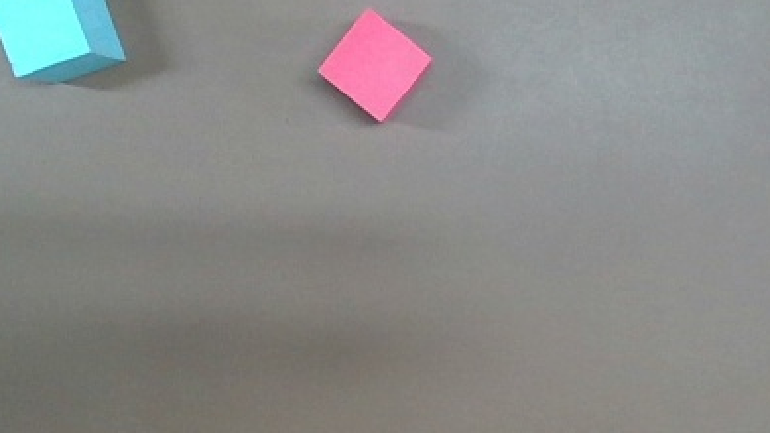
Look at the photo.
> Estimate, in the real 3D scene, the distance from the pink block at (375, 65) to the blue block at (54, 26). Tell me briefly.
~23.2 centimetres
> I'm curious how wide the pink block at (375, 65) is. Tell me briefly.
Roughly 5.8 centimetres.
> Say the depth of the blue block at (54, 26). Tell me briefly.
Around 54.0 centimetres.
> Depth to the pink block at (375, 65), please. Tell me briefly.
I'd estimate 53.9 centimetres.
